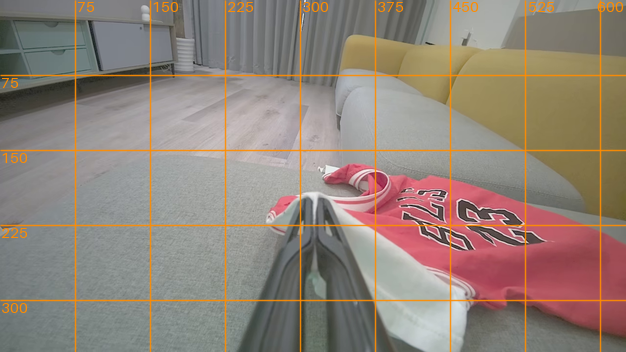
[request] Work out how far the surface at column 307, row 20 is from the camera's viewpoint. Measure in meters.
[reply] 3.05 meters
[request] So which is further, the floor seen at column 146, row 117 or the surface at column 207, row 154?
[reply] the floor seen at column 146, row 117
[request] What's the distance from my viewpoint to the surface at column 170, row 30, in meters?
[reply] 2.26 meters
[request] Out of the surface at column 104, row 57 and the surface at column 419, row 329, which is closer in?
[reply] the surface at column 419, row 329
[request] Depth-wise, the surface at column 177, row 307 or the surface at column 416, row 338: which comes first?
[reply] the surface at column 416, row 338
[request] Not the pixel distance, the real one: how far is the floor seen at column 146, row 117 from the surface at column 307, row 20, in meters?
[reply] 2.55 meters
